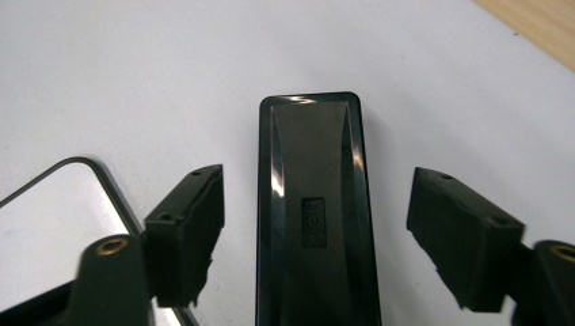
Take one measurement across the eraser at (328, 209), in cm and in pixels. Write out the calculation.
True size ≈ 4.7 cm
Edge pixels: (259, 209), (369, 209)
Size in the image = 369 - 259 = 110 px
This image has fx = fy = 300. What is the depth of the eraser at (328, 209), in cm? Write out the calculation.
Depth = focal length · true size / size in the image = 300 · 4.7 / 110 = 12.8 cm
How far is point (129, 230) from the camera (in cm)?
15.7
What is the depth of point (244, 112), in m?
0.178
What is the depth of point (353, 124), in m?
0.137
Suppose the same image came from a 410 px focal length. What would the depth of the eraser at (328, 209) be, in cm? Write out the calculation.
Depth = focal length · true size / size in the image = 410 · 4.7 / 110 = 17.5 cm
